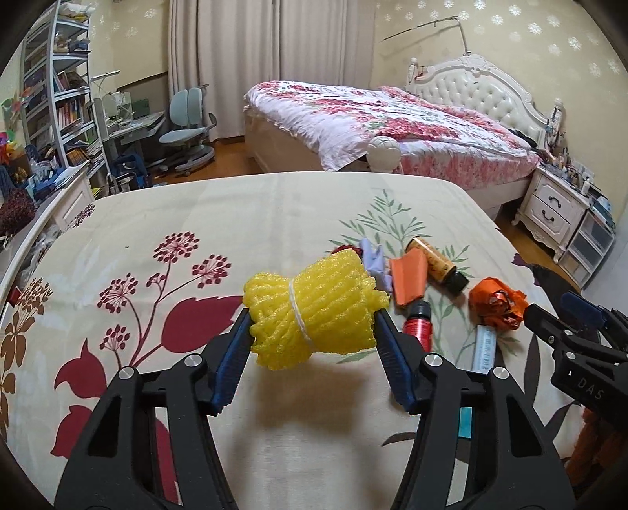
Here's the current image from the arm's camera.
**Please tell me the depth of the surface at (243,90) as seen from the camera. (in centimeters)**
216.1 centimeters

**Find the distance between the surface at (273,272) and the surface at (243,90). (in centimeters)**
276.5 centimeters

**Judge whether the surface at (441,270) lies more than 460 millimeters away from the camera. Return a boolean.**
false

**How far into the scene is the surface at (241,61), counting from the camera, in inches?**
75.4 inches

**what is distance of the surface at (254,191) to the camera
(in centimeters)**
32.9 centimeters

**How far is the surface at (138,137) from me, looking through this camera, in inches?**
54.1 inches

